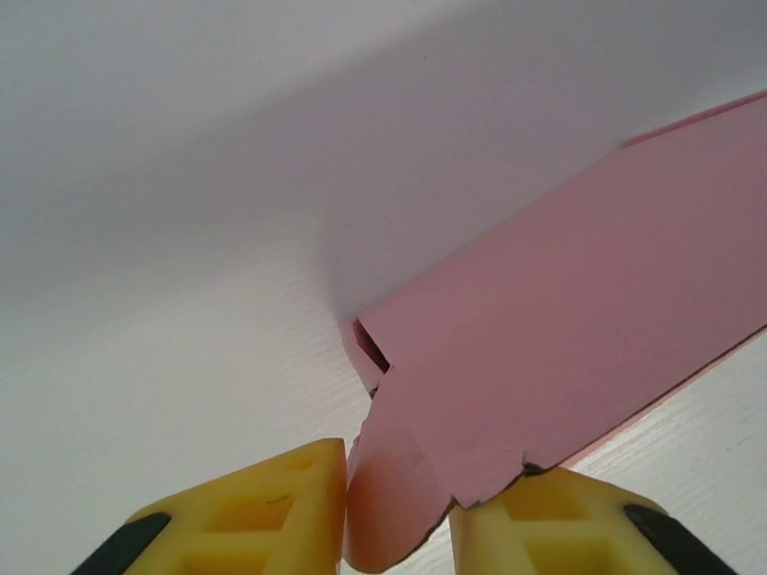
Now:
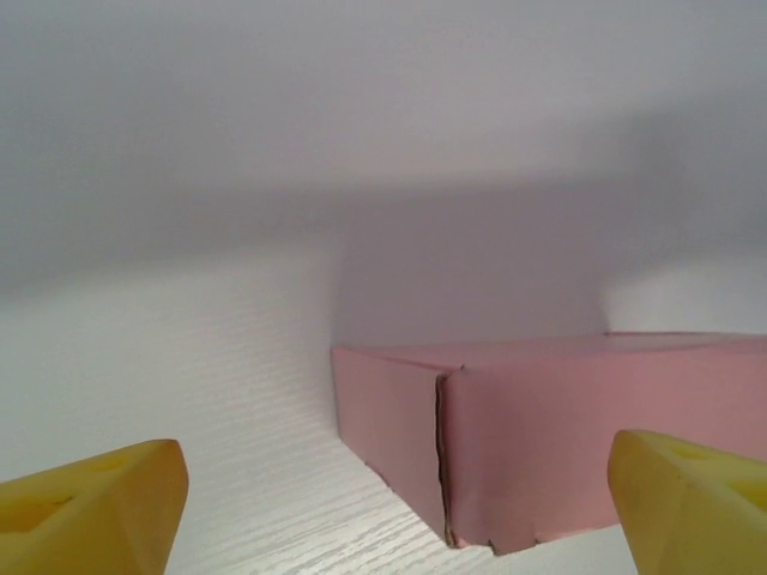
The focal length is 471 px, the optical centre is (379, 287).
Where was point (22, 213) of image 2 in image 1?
[42, 241]
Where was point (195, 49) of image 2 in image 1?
[144, 37]
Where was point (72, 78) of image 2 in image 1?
[45, 104]
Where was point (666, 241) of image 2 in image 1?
[743, 91]
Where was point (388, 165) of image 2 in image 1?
[369, 98]
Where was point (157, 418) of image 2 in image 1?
[202, 396]
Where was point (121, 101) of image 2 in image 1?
[92, 112]
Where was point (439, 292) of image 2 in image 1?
[453, 221]
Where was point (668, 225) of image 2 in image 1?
[743, 70]
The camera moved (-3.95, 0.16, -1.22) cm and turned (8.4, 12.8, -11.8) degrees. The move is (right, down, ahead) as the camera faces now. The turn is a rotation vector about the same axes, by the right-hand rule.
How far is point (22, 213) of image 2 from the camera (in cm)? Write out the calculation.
Match in image 1: (42, 241)
Lens distortion: small
Without the rotation = (42, 241) rotated by (-8.4, -12.8, 11.8) degrees = (-128, 214)
Parallax in x = -128 - 22 = -150 px
Pixels from centre = -128 - 379 = -507 px
Depth = (focal length * move right - pixels from centre * move ahead) / parallax = (471 * (-3.95) - (-507) * (-1.22)) / (-150) = (-1860.45 - 618.54) / (-150) = -2478.99 / (-150) = 16.5 cm
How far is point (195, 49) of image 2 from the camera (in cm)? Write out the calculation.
Match in image 1: (144, 37)
Lens distortion: small
Without the rotation = (144, 37) rotated by (-8.4, -12.8, 11.8) degrees = (76, 39)
Parallax in x = 76 - 195 = -119 px
Pixels from centre = 76 - 379 = -303 px
Depth = (focal length * move right - pixels from centre * move ahead) / parallax = (471 * (-3.95) - (-303) * (-1.22)) / (-119) = (-1860.45 - 369.66) / (-119) = -2230.11 / (-119) = 18.7 cm
